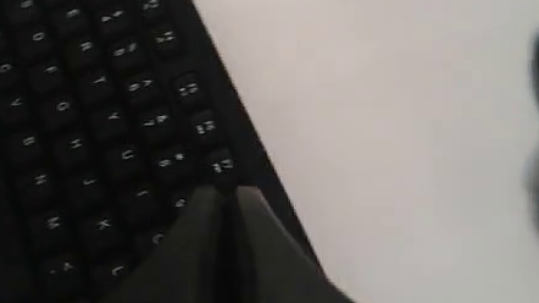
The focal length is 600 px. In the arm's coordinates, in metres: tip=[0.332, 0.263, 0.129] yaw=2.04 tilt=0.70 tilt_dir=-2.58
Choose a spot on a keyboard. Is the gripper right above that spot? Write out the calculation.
Keyboard: pixel (70, 103)
Where the gripper would land: (238, 286)
Offset right in the image ≈ -0.075 m
Offset up in the image ≈ 0.076 m
Image right, in the arm's axes = (cos(yaw), sin(yaw)) = (cos(2.04), sin(2.04)) = (-0.452, 0.892)
Image up, in the arm's axes = (-sin(yaw), cos(yaw)) = (-0.892, -0.452)
Move = offset right × image right + offset up × image up = -0.075 × (-0.452, 0.892) + 0.076 × (-0.892, -0.452) = (-0.034, -0.101) m
Goal = tip + move = (0.332, 0.263) + (-0.034, -0.101) = (0.298, 0.162) m
Distance to move = √((-0.034)² + (-0.101)²) = 0.107 m
Lined up (within 0.02 m)? 0.107 ≥ 0.02, so no
